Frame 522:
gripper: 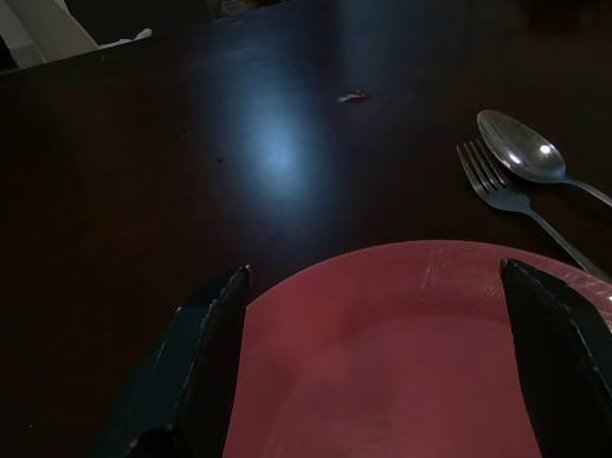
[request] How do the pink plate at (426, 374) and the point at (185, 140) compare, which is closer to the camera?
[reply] The pink plate at (426, 374)
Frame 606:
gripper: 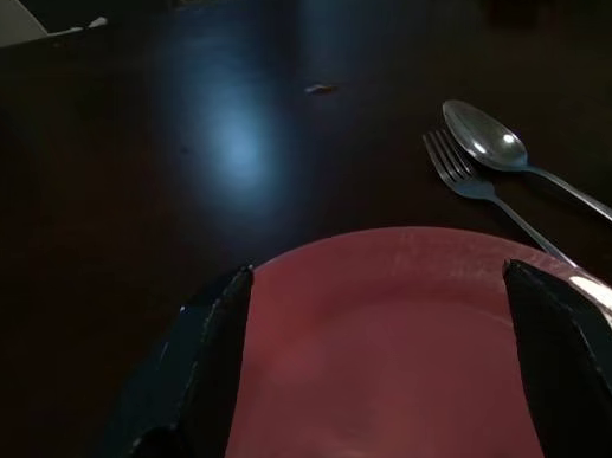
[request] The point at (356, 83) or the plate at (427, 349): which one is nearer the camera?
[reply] The plate at (427, 349)
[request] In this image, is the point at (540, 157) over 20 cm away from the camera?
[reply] Yes
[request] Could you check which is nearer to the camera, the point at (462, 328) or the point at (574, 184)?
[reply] The point at (462, 328)
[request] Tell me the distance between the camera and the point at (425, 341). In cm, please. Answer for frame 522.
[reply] About 19.9 cm
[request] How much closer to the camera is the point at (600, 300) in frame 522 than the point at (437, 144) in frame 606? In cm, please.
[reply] 11.9 cm
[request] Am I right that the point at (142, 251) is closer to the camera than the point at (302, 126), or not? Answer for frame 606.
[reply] Yes
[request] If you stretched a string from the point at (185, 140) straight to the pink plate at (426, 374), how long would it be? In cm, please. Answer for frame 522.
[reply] About 26.1 cm
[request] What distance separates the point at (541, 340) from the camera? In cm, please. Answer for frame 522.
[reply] About 8.8 cm
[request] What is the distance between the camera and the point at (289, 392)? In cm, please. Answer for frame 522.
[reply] About 18.6 cm
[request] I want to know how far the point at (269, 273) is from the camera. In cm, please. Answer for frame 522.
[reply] About 25.4 cm
